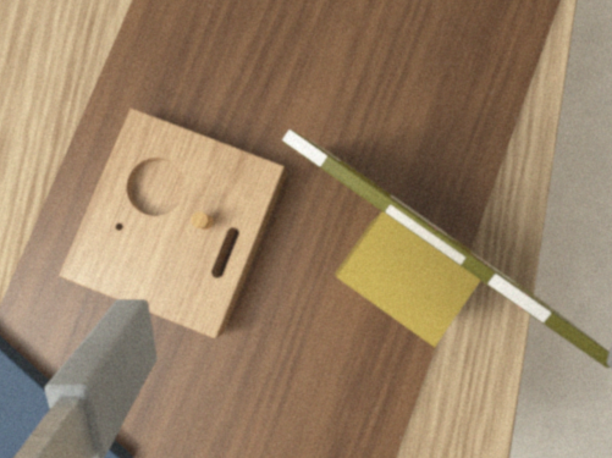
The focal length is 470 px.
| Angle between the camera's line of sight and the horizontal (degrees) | 85° |
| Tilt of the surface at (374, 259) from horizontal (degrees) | 0° |
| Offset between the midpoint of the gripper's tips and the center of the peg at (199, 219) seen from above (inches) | 3.4 inches |
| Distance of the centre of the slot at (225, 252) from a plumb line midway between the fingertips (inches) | 2.7 inches |
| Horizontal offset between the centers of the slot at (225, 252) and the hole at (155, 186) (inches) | 2.1 inches |
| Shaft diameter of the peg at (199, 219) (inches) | 0.3 inches |
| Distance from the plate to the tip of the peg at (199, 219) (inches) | 0.5 inches |
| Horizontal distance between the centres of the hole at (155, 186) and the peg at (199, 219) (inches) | 1.4 inches |
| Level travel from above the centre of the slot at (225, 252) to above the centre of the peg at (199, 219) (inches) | 0.8 inches |
